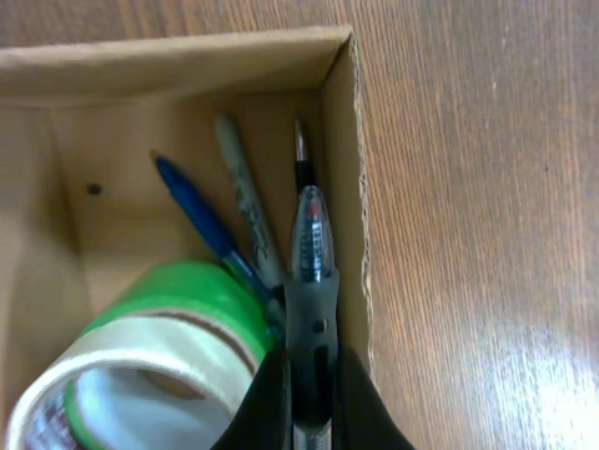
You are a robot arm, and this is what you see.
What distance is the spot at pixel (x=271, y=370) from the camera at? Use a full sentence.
The distance between the lens and the spot at pixel (x=271, y=370) is 8.1 centimeters.
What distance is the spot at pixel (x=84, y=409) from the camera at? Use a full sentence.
The distance between the lens and the spot at pixel (x=84, y=409) is 17.8 centimeters.
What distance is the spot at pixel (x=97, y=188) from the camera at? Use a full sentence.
The distance between the lens and the spot at pixel (x=97, y=188) is 20.5 centimeters.
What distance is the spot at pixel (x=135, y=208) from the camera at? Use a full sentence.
The distance between the lens and the spot at pixel (x=135, y=208) is 20.7 centimeters.
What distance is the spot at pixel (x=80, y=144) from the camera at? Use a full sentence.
The distance between the lens and the spot at pixel (x=80, y=144) is 19.9 centimeters.
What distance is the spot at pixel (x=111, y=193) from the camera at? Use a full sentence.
The distance between the lens and the spot at pixel (x=111, y=193) is 20.5 centimeters.
